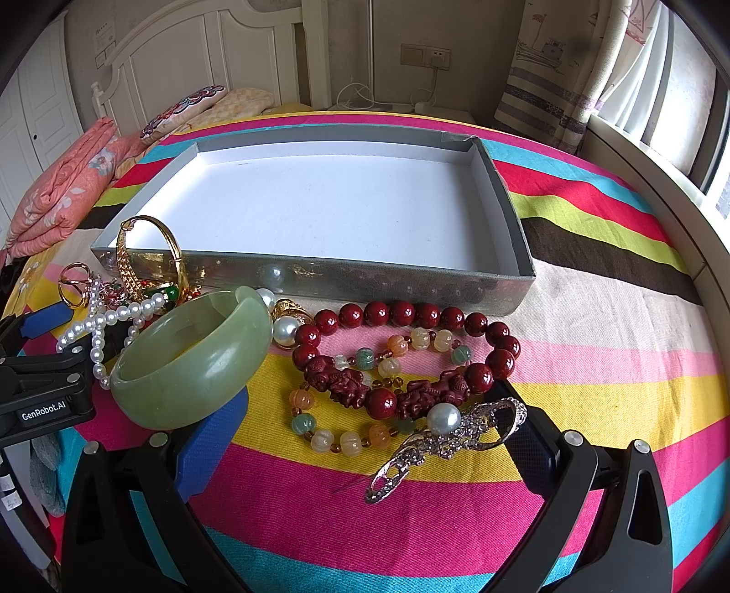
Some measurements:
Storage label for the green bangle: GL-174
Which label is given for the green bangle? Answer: The green bangle's storage label is GL-174.
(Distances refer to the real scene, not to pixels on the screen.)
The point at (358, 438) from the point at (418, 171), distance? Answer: Around 20.5 centimetres
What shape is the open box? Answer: Rectangular and shallow
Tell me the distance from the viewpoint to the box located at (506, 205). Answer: Around 14.7 centimetres
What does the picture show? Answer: A gripper is over a bed with a colorful striped cover, where bracelets, pearls, a green bangle and a silvery ornament lie in front of an empty shallow box.
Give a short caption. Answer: Assorted jewelry on a striped bedspread
